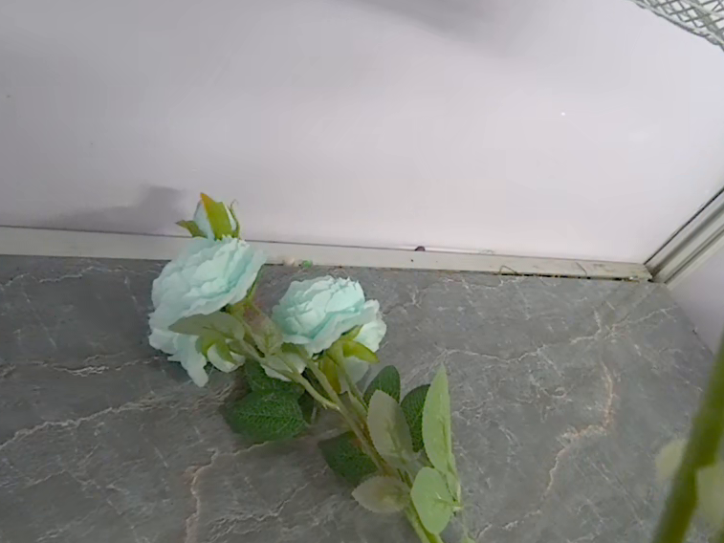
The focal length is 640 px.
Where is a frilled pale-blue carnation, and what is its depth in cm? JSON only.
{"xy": [322, 306], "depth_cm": 35.5}
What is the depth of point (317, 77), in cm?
38.9
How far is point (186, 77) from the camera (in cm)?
35.1
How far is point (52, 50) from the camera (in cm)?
30.9
